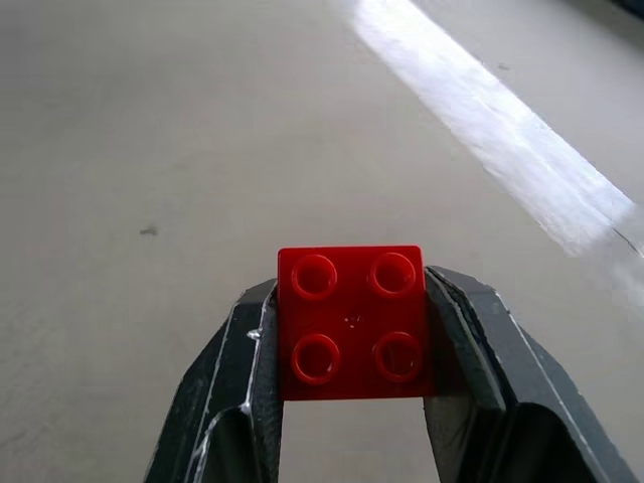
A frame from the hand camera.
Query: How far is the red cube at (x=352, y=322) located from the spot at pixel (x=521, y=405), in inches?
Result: 1.3 inches
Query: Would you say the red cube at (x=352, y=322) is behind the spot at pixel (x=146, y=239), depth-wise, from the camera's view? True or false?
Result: false
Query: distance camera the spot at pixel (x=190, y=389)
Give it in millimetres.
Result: 62 millimetres
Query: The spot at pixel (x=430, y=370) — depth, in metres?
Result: 0.078 metres
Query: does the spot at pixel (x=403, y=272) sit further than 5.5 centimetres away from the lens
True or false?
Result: true
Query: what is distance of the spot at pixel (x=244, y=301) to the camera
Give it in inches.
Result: 3.1 inches
